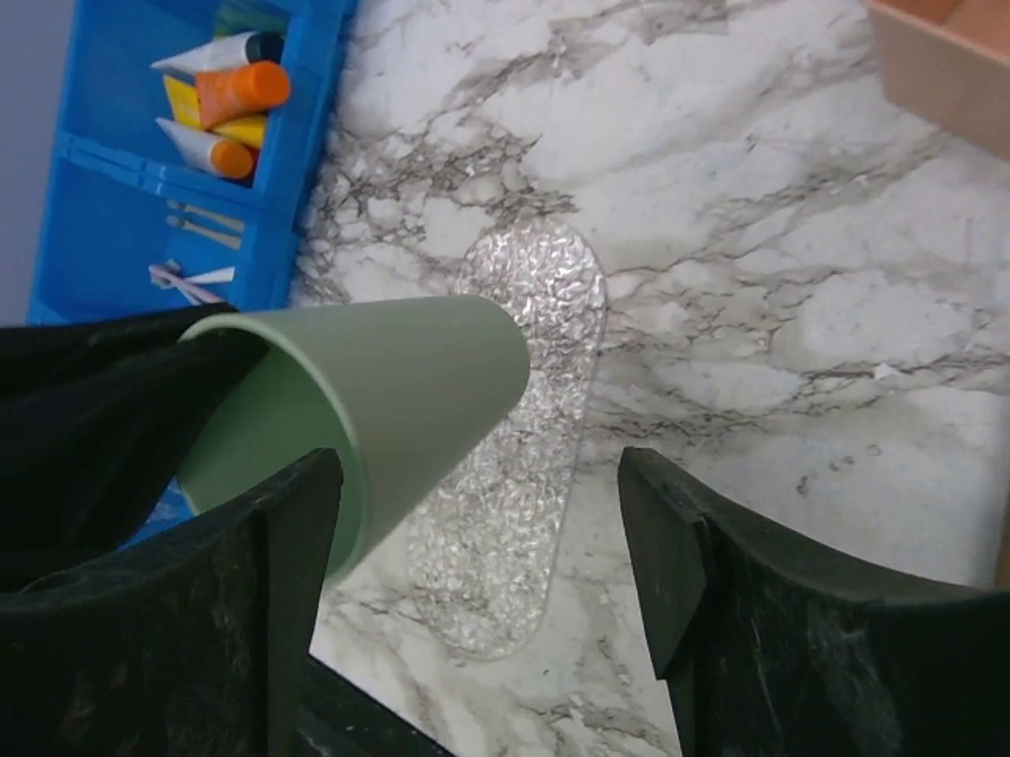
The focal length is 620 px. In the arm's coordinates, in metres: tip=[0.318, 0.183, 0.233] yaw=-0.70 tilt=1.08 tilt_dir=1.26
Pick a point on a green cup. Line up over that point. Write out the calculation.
Green cup: pixel (398, 385)
Spot straight below the gripper: (726, 440)
Offset right in the picture ≈ -0.040 m
Offset up in the picture ≈ 0.020 m
Picture right, in the arm's axes = (cos(yaw), sin(yaw)) = (cos(-0.70), sin(-0.70)) = (0.765, -0.644)
Picture up, in the arm's axes = (-sin(yaw), cos(yaw)) = (0.644, 0.765)
Move = offset right * picture right + offset up * picture up = -0.040 * (0.765, -0.644) + 0.020 * (0.644, 0.765) = (-0.018, 0.041) m
Goal = tip + move = (0.318, 0.183) + (-0.018, 0.041) = (0.300, 0.224) m
Length of the move = sqrt((-0.018)^2 + 0.041^2) = 0.045 m
Lined up before moving (within 0.02 m)? 0.045 >= 0.02, so no
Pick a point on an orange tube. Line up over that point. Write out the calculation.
Orange tube: pixel (246, 90)
Spot straight below the gripper: (726, 440)
Offset right in the picture ≈ -0.289 m
Offset up in the picture ≈ 0.240 m
Picture right, in the arm's axes = (cos(yaw), sin(yaw)) = (cos(-0.70), sin(-0.70)) = (0.765, -0.644)
Picture up, in the arm's axes = (-sin(yaw), cos(yaw)) = (0.644, 0.765)
Move = offset right * picture right + offset up * picture up = -0.289 * (0.765, -0.644) + 0.240 * (0.644, 0.765) = (-0.067, 0.370) m
Goal = tip + move = (0.318, 0.183) + (-0.067, 0.370) = (0.251, 0.553) m
Length of the move = sqrt((-0.067)^2 + 0.370^2) = 0.376 m
Lined up before moving (within 0.02 m)? 0.376 >= 0.02, so no
